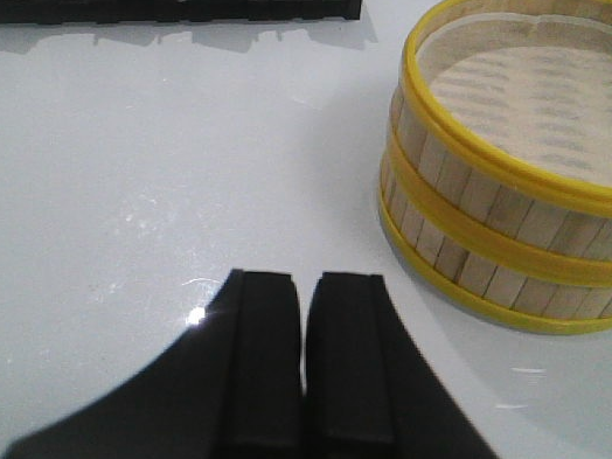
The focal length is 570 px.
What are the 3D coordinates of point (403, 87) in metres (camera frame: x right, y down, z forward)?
(0.060, -0.087, 0.346)

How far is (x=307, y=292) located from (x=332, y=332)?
0.977ft

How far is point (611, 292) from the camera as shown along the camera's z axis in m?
0.343

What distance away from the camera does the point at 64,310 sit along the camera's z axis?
37.2cm

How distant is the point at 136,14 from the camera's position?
57.6 cm

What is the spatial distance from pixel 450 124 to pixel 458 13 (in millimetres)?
141

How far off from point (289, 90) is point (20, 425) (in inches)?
13.43

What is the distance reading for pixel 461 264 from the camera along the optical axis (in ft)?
1.194

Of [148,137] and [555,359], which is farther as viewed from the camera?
[148,137]

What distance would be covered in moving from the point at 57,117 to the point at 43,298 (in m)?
0.184

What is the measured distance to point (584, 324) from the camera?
1.203 feet

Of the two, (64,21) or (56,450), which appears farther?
(64,21)

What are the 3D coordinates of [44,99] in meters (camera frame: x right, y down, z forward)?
(-0.231, -0.115, 0.501)

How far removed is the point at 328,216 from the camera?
0.433 metres

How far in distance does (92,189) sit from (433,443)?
0.409m

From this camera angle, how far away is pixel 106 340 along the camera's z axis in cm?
36.0

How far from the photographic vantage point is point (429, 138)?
1.079 ft

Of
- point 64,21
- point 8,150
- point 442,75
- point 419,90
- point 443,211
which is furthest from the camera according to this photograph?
point 64,21

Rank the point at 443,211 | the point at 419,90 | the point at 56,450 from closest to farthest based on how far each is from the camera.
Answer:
1. the point at 56,450
2. the point at 419,90
3. the point at 443,211

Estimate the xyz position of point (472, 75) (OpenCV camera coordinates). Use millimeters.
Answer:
(117, -109, 398)

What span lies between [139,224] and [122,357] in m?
0.104

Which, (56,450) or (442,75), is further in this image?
(442,75)

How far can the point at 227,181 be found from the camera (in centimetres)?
45.1
